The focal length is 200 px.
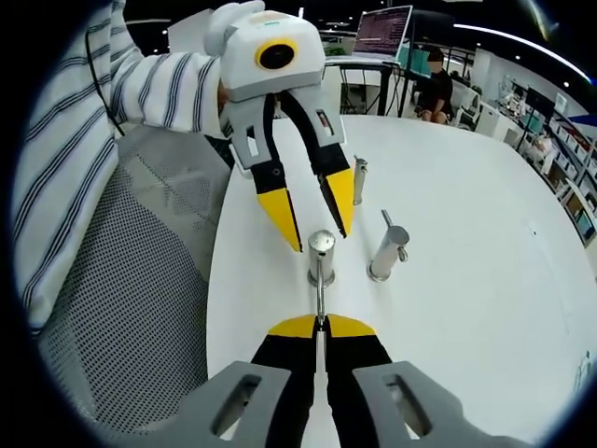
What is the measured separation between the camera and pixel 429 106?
1518mm

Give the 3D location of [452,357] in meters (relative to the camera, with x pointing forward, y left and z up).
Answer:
(0.125, -0.139, -0.126)

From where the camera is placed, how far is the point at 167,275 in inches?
6.66

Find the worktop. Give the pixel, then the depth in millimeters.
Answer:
(466, 280), 177 millimeters

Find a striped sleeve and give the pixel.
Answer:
[140,93]

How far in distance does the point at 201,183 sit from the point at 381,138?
1.213ft

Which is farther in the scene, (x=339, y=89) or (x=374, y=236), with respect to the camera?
(x=339, y=89)

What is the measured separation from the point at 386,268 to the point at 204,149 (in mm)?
312

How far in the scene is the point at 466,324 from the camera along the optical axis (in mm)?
144

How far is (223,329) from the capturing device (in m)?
0.156

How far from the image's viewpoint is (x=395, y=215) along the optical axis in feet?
0.796

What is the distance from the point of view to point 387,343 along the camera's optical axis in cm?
14.6

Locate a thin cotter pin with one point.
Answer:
(321,300)

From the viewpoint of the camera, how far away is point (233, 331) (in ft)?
0.511

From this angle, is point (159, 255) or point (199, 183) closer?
point (159, 255)

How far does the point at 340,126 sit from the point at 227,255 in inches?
6.92

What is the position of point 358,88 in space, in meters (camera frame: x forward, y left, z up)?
(1.780, -0.532, 1.577)

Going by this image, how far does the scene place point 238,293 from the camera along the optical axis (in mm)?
181

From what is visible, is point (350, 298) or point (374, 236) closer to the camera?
point (350, 298)

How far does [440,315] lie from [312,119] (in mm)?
216
